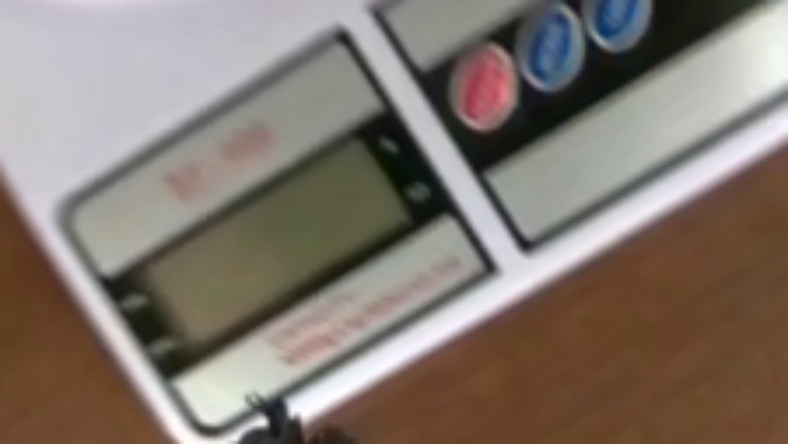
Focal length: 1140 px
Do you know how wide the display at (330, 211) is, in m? 0.019 m
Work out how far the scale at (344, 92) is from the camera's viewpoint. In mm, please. 217 mm
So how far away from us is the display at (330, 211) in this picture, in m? 0.219 m
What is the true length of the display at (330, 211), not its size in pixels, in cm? 5.1 cm
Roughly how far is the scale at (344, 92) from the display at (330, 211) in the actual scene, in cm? 2.3 cm
